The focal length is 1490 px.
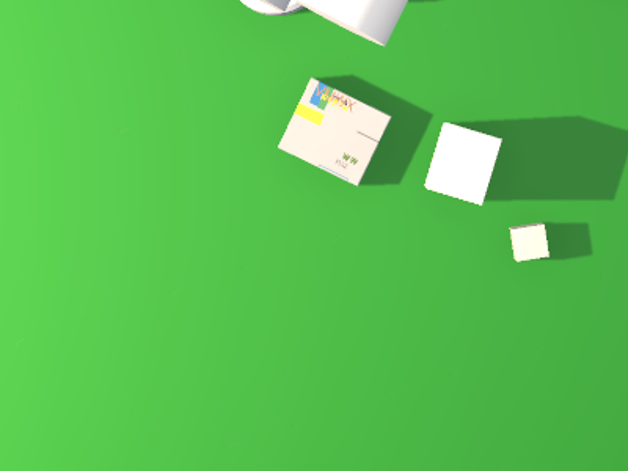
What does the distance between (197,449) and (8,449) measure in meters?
0.177

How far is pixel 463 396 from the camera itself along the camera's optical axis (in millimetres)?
1402

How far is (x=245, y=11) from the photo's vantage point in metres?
1.387

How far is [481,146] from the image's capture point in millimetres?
1299

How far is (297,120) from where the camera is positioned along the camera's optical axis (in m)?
1.362

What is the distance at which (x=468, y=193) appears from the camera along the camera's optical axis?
1303 millimetres

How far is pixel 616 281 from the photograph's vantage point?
1.388m

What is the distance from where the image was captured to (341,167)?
53.65 inches

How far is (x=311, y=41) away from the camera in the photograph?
138.6 cm

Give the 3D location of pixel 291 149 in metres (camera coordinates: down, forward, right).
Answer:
(-0.078, 1.364, -0.021)

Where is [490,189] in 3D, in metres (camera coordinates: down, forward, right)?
(-0.043, 1.387, 0.165)

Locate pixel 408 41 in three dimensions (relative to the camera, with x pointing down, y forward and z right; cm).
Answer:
(-18.0, 138.1, 8.8)

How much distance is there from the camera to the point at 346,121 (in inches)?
53.53
